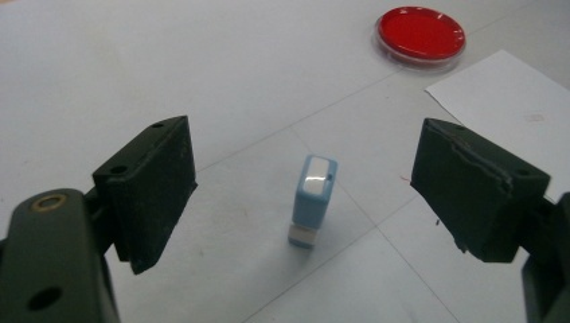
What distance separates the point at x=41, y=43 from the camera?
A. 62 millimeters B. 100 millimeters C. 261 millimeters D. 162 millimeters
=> C.
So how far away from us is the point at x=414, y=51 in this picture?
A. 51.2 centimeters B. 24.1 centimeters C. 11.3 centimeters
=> B.
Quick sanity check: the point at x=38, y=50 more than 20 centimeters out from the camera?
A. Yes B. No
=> A.
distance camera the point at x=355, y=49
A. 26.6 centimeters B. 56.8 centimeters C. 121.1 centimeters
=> A.
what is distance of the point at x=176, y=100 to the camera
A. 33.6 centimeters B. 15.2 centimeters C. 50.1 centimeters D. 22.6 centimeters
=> D.
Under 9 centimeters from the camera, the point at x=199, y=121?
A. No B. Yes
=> A.
